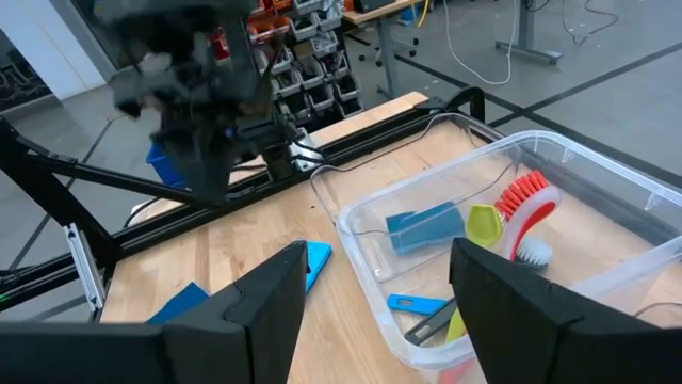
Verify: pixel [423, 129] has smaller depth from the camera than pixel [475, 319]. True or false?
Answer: False.
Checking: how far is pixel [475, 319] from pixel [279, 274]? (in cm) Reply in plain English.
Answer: Measured in 3D, the distance from pixel [475, 319] to pixel [279, 274] is 5.1 cm.
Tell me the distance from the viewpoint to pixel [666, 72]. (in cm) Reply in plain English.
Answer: Pixel [666, 72] has a depth from the camera of 215.8 cm.
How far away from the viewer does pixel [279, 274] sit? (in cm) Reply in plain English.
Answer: Pixel [279, 274] has a depth from the camera of 7.9 cm.
